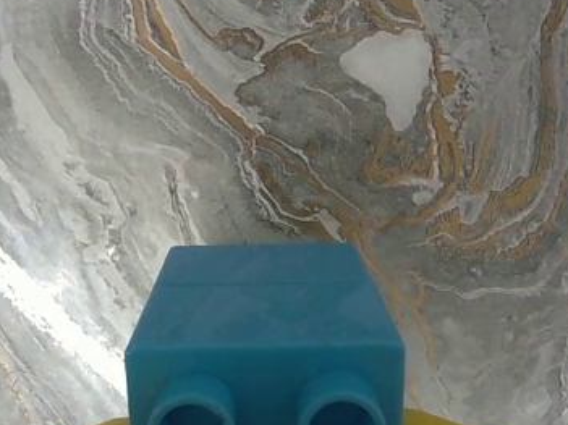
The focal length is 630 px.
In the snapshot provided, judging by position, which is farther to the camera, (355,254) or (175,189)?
(175,189)

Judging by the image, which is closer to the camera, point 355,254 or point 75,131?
point 355,254

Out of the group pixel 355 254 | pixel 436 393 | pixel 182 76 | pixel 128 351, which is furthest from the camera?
pixel 436 393

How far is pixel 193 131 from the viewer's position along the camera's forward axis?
0.140 m

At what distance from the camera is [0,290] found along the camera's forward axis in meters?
0.147

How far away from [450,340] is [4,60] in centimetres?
12.2

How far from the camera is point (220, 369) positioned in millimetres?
72

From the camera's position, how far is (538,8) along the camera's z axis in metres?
0.138

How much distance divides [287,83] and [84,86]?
0.145ft

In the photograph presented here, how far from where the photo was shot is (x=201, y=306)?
83 millimetres

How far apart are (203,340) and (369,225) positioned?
0.081 meters

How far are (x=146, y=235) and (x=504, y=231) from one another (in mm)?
84

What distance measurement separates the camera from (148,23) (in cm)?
13.4

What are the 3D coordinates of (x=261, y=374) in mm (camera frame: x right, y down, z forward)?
(-3, 19, 72)

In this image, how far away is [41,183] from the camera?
5.56 inches

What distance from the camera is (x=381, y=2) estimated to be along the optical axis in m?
0.135

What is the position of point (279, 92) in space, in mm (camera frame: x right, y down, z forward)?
(-1, -26, 139)

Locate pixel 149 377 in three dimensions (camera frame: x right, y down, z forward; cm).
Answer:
(-1.5, 1.9, 7.2)

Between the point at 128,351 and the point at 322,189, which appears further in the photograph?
the point at 322,189

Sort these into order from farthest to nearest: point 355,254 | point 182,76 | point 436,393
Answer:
point 436,393 > point 182,76 > point 355,254

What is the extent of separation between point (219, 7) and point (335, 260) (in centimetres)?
6.5

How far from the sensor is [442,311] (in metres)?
0.155
